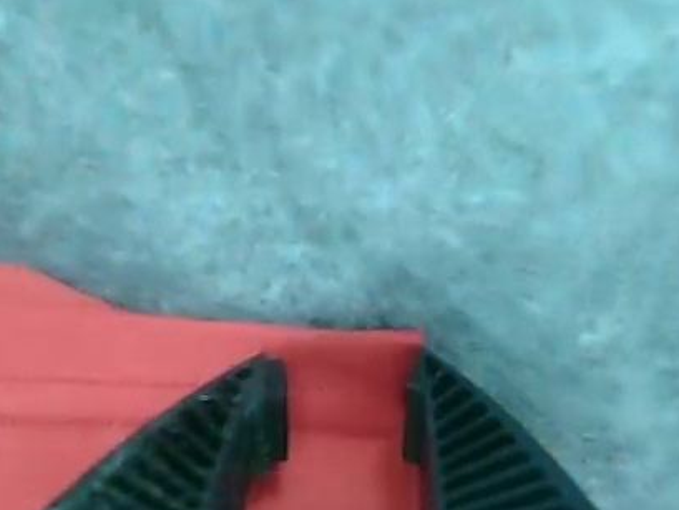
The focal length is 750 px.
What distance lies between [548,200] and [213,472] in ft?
0.206

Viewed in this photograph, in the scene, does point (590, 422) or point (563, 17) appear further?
point (590, 422)

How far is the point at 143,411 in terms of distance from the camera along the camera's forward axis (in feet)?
0.420

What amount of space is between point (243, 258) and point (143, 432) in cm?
3.1

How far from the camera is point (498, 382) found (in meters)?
0.129

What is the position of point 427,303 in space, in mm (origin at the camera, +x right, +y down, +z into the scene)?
(14, 8, 122)

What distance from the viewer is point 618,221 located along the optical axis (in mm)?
115

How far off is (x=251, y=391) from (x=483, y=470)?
1.48 inches

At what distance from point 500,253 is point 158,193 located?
0.054 metres

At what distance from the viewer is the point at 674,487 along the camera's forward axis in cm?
13.7

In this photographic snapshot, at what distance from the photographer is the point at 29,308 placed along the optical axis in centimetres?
12.3

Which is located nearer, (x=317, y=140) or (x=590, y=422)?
(x=317, y=140)

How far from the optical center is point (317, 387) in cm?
12.6

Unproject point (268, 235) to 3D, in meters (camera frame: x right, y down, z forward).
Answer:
(-0.011, -0.003, 0.118)

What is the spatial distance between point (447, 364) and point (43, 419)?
0.070 metres

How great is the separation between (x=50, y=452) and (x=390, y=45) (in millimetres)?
89

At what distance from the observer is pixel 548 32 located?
0.104 m

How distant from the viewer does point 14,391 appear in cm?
12.7

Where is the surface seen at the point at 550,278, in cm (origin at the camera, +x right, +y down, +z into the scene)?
(3.3, 0.4, 12.0)

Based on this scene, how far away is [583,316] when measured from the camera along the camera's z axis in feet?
0.402
